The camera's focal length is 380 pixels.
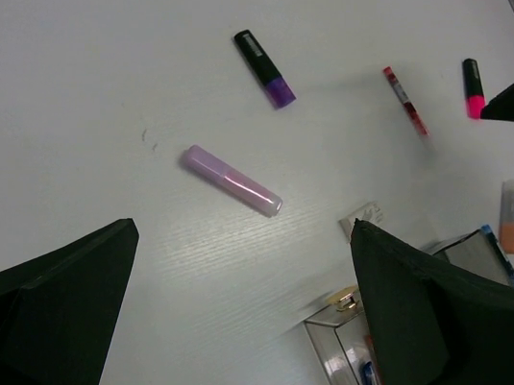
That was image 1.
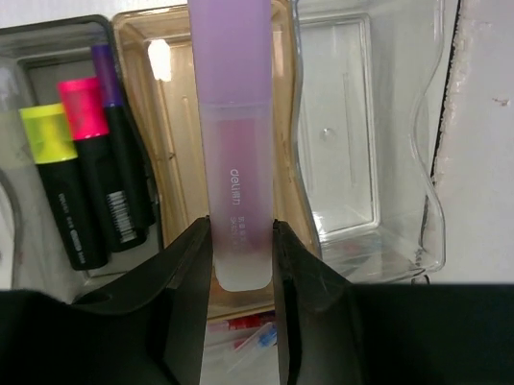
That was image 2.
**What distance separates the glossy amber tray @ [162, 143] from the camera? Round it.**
0.24m.

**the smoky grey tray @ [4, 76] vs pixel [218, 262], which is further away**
The smoky grey tray @ [4, 76].

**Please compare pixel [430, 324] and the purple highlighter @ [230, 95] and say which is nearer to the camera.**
Pixel [430, 324].

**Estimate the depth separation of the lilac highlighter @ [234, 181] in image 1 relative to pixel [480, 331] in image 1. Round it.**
0.34m.

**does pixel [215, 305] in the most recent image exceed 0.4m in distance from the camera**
No.

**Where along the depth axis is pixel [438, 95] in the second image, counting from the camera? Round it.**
0.26m.

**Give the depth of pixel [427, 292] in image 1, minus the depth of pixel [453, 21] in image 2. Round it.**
-0.16m.

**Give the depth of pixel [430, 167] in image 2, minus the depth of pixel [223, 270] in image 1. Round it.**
-0.12m.

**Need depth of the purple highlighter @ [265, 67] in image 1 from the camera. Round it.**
0.45m.

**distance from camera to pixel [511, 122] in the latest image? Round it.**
0.27m.

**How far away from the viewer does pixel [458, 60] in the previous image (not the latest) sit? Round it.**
0.62m.

